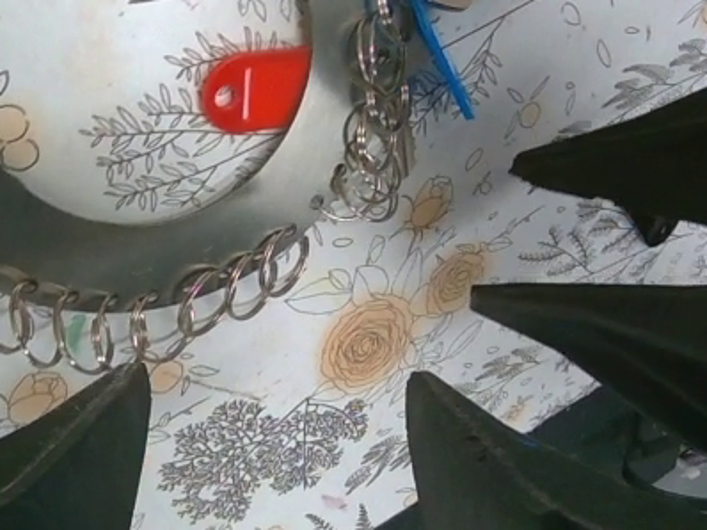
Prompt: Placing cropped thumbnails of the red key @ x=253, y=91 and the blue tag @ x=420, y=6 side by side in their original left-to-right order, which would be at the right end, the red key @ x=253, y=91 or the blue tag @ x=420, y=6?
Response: The blue tag.

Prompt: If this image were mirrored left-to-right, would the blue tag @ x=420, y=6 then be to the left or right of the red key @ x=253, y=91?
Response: Left.

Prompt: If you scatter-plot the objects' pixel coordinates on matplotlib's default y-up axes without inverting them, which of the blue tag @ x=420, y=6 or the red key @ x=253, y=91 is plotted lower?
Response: The blue tag.

